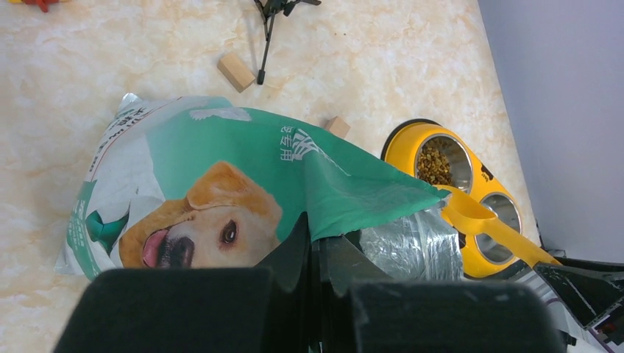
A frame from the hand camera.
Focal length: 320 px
What is the distance between the camera and the surface at (246,40)? Answer in a sentence. The surface at (246,40) is at a depth of 19 inches.
Camera distance of the surface at (564,94)? Answer in a sentence. The surface at (564,94) is at a depth of 27 inches.
Depth-wise, how much farther is the surface at (528,273) than the surface at (35,90)? Answer in a sentence. In this image, the surface at (528,273) is behind the surface at (35,90) by roughly 13 inches.
